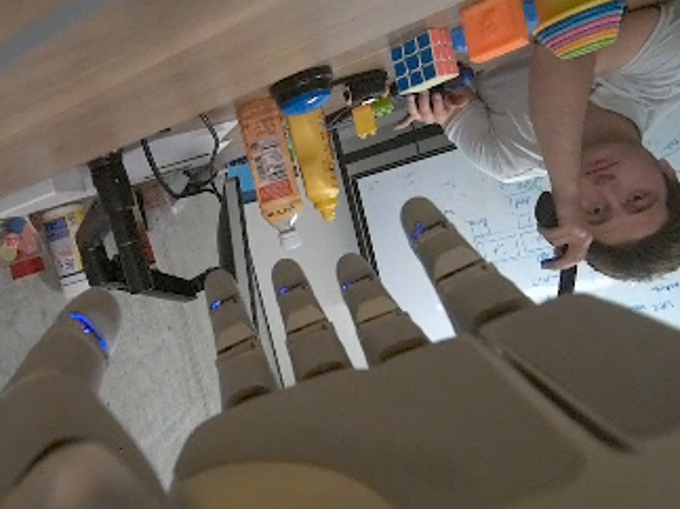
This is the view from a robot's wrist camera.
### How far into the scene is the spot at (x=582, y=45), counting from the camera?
The depth is 57.9 centimetres.

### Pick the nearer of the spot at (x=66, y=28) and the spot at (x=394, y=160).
Pretty sure it's the spot at (x=66, y=28).

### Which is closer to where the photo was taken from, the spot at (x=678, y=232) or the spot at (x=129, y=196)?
The spot at (x=129, y=196) is in front.

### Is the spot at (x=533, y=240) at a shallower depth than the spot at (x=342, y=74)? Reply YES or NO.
NO

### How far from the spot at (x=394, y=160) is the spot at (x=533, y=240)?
roughly 56.9 centimetres

